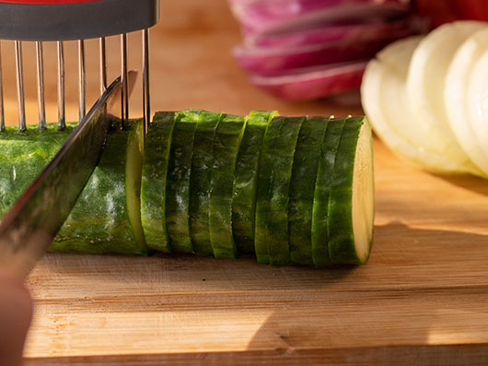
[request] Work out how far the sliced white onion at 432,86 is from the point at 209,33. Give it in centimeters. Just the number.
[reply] 16.0
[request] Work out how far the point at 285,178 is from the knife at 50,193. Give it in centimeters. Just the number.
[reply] 7.5
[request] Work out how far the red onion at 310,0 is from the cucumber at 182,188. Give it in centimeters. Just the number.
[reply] 15.7
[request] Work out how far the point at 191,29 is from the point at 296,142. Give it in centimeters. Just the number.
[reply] 20.8
